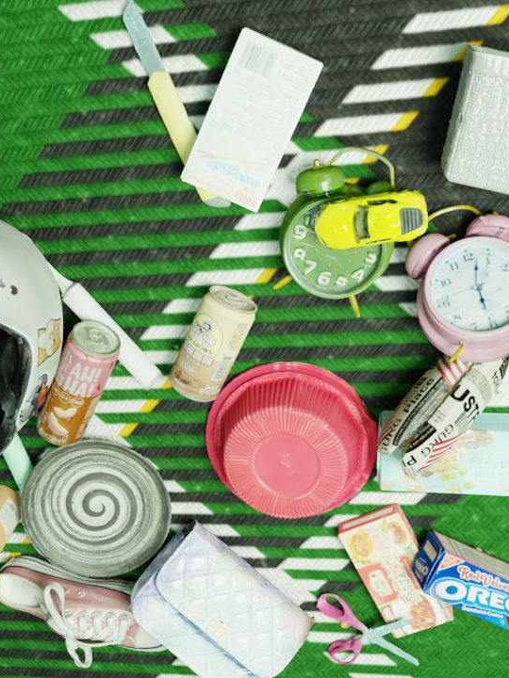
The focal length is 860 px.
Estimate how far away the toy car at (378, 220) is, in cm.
80.5
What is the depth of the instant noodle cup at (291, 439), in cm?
94.4
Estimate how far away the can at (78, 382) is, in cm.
95.1
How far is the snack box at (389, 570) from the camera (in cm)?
98.9
